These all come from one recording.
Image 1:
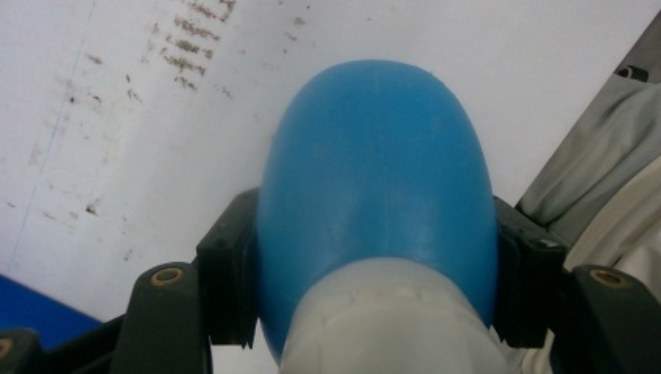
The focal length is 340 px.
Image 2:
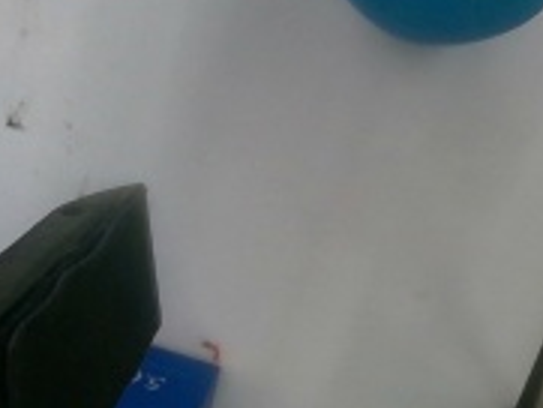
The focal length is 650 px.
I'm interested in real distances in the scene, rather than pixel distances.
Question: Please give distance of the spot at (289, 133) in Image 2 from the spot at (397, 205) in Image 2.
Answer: 0.057 m.

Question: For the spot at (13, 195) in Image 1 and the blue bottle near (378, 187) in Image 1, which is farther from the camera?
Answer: The spot at (13, 195) in Image 1.

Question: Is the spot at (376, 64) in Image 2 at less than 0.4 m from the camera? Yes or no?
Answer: Yes.

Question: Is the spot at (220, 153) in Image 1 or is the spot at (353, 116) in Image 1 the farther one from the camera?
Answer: The spot at (220, 153) in Image 1.

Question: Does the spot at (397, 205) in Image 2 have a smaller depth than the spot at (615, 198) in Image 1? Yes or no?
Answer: Yes.

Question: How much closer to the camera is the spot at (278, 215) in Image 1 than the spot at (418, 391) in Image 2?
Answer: 0.226 m.

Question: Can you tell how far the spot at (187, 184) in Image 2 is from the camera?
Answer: 0.299 m.

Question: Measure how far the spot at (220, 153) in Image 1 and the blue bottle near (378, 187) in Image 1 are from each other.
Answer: 0.176 m.

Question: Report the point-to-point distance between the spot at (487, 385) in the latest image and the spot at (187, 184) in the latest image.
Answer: 0.167 m.

